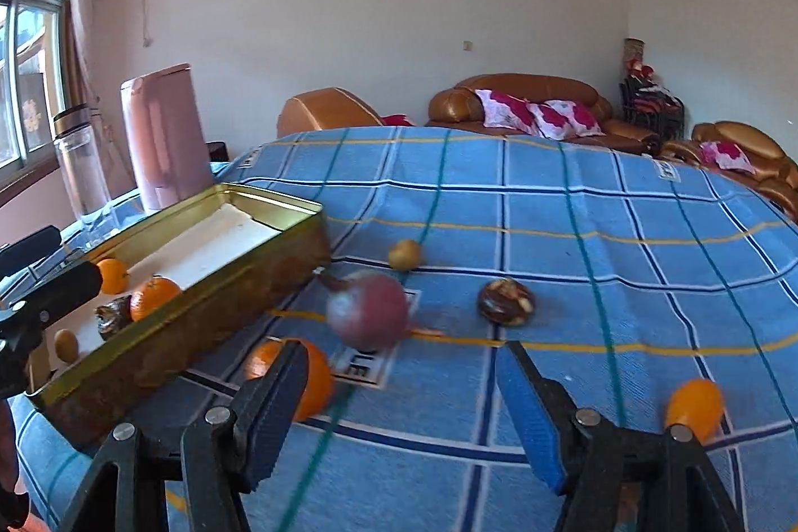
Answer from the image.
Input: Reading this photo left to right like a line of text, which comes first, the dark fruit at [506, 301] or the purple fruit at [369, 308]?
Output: the purple fruit
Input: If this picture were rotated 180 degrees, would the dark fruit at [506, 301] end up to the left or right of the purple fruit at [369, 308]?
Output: left
